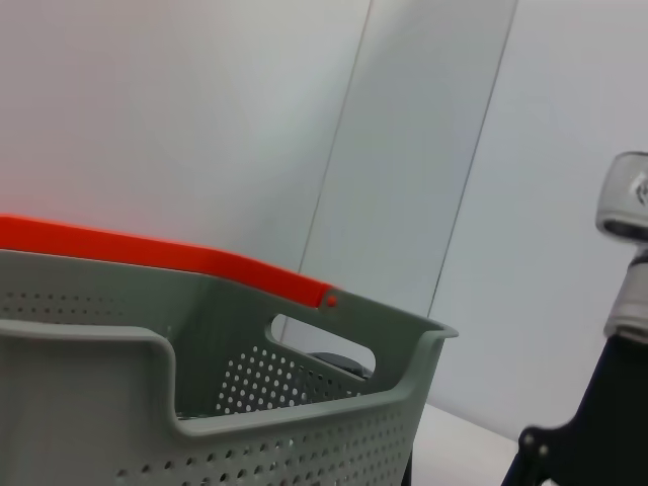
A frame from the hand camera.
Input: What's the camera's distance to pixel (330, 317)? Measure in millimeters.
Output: Depth: 503 millimeters.
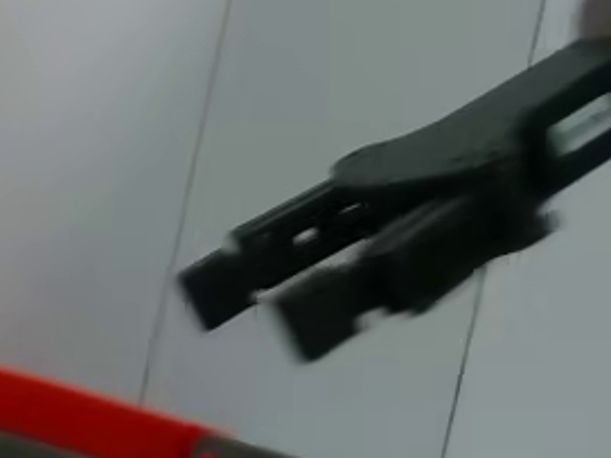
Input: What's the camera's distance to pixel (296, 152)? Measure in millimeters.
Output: Depth: 774 millimeters.
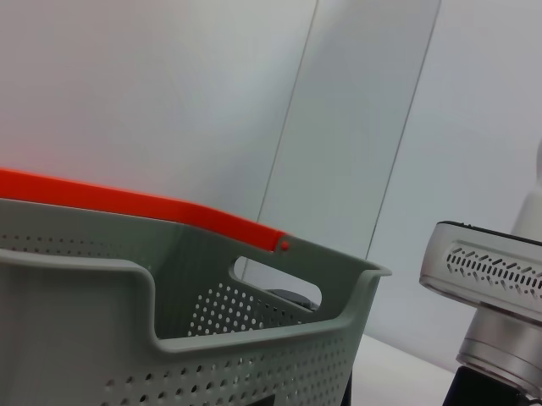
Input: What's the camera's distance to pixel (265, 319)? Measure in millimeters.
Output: Depth: 507 millimeters.
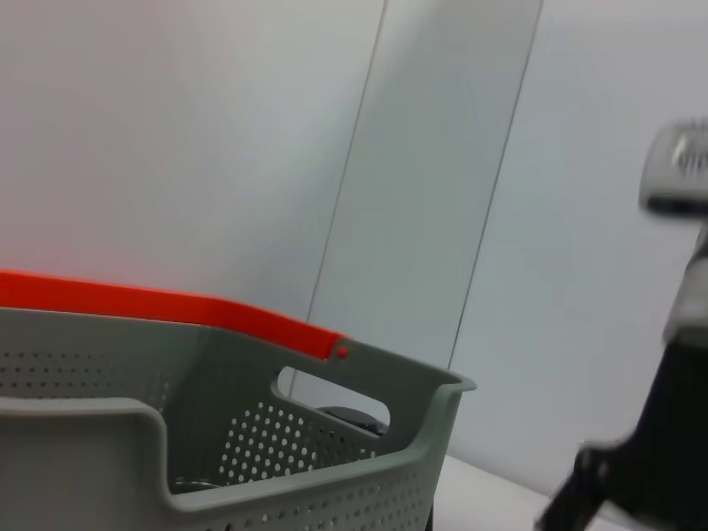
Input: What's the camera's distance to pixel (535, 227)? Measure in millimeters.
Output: Depth: 958 millimeters.
